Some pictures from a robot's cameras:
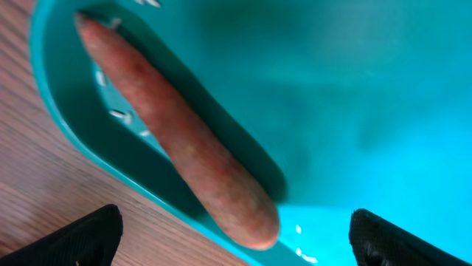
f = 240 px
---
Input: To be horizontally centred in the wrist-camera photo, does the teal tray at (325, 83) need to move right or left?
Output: left
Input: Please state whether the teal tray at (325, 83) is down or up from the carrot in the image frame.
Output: up
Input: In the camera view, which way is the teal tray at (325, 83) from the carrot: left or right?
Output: right
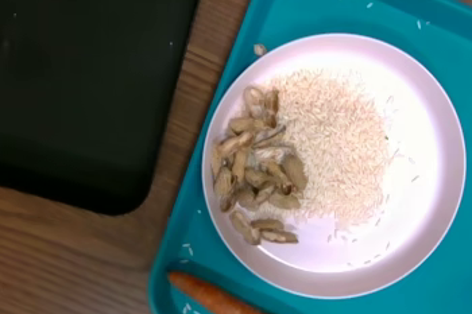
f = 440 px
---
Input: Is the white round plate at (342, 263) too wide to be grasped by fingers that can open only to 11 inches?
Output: No
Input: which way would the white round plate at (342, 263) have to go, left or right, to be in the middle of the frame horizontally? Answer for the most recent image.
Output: left
